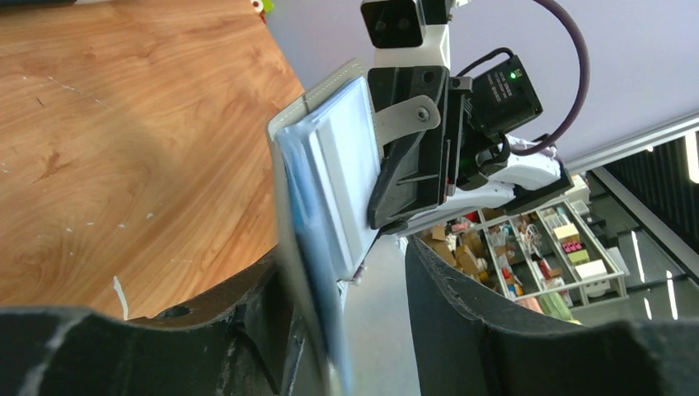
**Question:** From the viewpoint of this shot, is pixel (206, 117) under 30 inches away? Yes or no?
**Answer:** Yes

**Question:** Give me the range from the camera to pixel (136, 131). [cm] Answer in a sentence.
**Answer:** The distance from the camera to pixel (136, 131) is 30.2 centimetres.

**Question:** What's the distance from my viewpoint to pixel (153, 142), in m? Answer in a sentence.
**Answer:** The camera is separated from pixel (153, 142) by 0.315 metres.

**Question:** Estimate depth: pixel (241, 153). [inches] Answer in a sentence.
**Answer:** The distance from the camera to pixel (241, 153) is 17.0 inches.

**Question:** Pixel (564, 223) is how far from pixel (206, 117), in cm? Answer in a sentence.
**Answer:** Going straight from pixel (206, 117) to pixel (564, 223) covers 496.3 centimetres.

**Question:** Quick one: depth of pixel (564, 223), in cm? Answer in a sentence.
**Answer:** Pixel (564, 223) has a depth from the camera of 447.7 centimetres.

